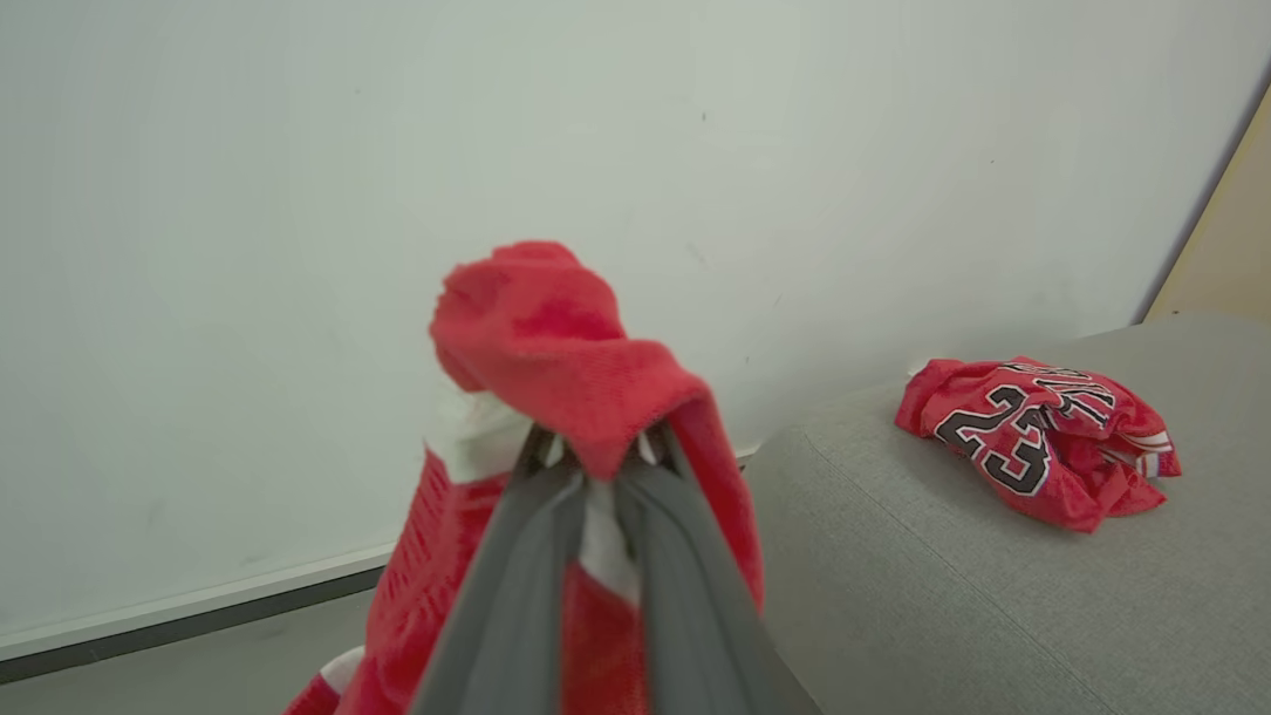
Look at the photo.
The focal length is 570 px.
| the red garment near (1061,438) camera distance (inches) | 19 |
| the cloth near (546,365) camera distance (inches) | 3 |
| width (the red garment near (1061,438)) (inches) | 5 |
